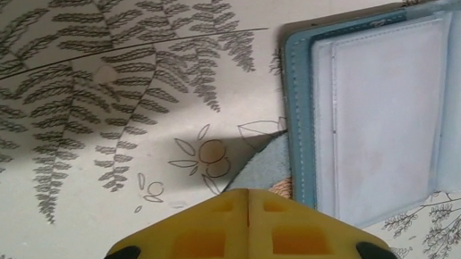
1. If I wanted my jaws lined up with the wallet at (405, 96), how far would I slide sideways? Round it. Use a full sentence.
Seen from the wrist camera, the wallet at (405, 96) is offset from the fingertips by 0.07 m to the right.
2. How deep is the wallet at (405, 96) relative to the fingertips, in the gripper's pointing direction? Round it. Use a full sentence.
The remaining forward travel before the fingers are even with the wallet at (405, 96) is 0.06 m.
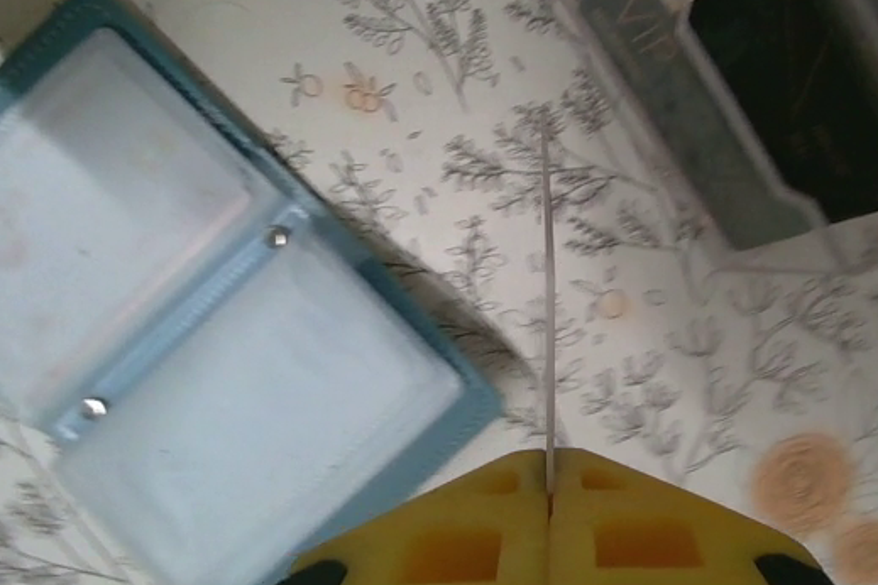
3. If I wanted my jaws lined up with the card holder at (242, 391), how far would I slide sideways? Round it. Use a full sentence.
Seen from the wrist camera, the card holder at (242, 391) is offset from the fingertips by 0.08 m to the left.
4. How deep is the card holder at (242, 391) relative to the fingertips, in the gripper's pointing direction? Round it. Use a full sentence.
The remaining forward travel before the fingers are even with the card holder at (242, 391) is 0.08 m.
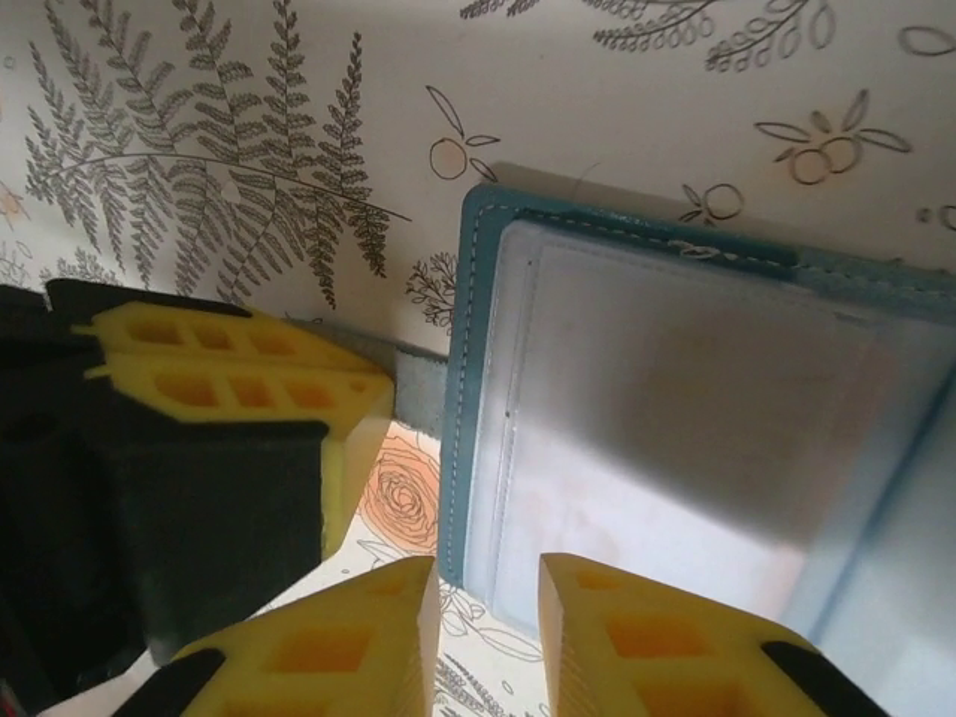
5. If I wanted my jaws lined up with the card holder at (684, 407), how far would I slide sideways? Round it. Use a full sentence.
Seen from the wrist camera, the card holder at (684, 407) is offset from the fingertips by 0.03 m to the right.
6. How deep is the card holder at (684, 407) relative to the fingertips, in the gripper's pointing direction? Round it. Use a full sentence.
The remaining forward travel before the fingers are even with the card holder at (684, 407) is 0.02 m.
